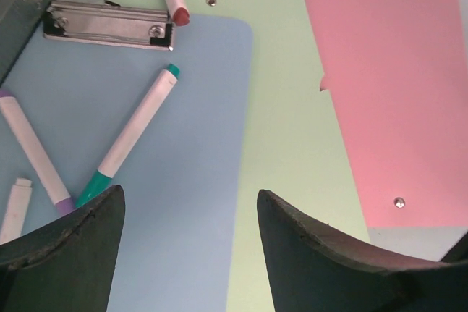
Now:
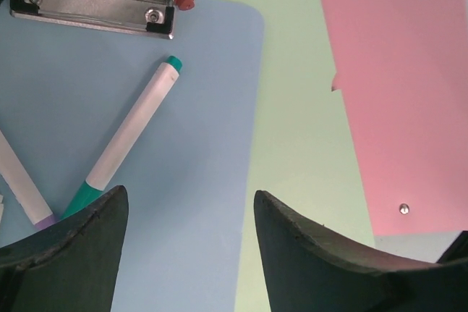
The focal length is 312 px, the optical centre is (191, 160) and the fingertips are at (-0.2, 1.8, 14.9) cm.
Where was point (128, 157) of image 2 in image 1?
[133, 151]
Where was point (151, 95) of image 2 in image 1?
[153, 97]
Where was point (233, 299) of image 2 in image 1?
[225, 290]
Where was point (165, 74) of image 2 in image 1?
[164, 79]
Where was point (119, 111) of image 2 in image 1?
[127, 112]
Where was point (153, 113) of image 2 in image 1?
[155, 112]
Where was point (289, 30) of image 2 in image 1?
[277, 39]
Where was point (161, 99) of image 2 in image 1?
[162, 100]
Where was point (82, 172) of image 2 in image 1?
[94, 163]
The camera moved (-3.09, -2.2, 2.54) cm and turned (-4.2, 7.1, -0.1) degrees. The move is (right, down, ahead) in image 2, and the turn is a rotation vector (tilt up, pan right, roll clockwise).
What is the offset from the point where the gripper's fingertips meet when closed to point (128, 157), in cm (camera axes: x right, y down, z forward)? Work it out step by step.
Match in image 1: (133, 151)
Lens distortion: small
With the camera's turn undone = (133, 151) rotated by (4.2, -7.1, 0.1) degrees = (91, 127)
Parallax in x = 91 - 128 = -37 px
Pixels from centre = 91 - 191 = -100 px
Depth = (focal length × move right - pixels from centre × move ahead) / parallax = (312 × (-3.09) - (-100) × 2.54) / (-37) = (-964.08 - (-254)) / (-37) = -710.08 / (-37) = 19.2 cm
Right of the camera = (x - centre x) × depth / focal length = (128 - 191) × 19.2 / 312 = -3.9 cm
Down from the camera = (y - centre y) × depth / focal length = (157 - 160) × 19.2 / 312 = -0.2 cm
Offset = (right, down, depth) - fingertips = (-3.9, -0.2, 19.2) - (-0.2, 1.8, 14.9) = (-3.7, -2.0, 4.3) cm
Is that point where the fingertips would close? no
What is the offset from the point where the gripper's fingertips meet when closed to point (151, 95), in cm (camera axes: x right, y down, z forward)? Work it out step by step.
Match in image 1: (153, 97)
Lens distortion: small
With the camera's turn undone = (153, 97) rotated by (4.2, -7.1, 0.1) degrees = (112, 71)
Parallax in x = 112 - 151 = -39 px
Pixels from centre = 112 - 191 = -79 px
Depth = (focal length × move right - pixels from centre × move ahead) / parallax = (312 × (-3.09) - (-79) × 2.54) / (-39) = (-964.08 - (-200.66)) / (-39) = -763.42 / (-39) = 19.6 cm
Right of the camera = (x - centre x) × depth / focal length = (151 - 191) × 19.6 / 312 = -2.5 cm
Down from the camera = (y - centre y) × depth / focal length = (95 - 160) × 19.6 / 312 = -4.1 cm
Offset = (right, down, depth) - fingertips = (-2.5, -4.1, 19.6) - (-0.2, 1.8, 14.9) = (-2.3, -5.9, 4.7) cm
Is that point where the fingertips would close? no
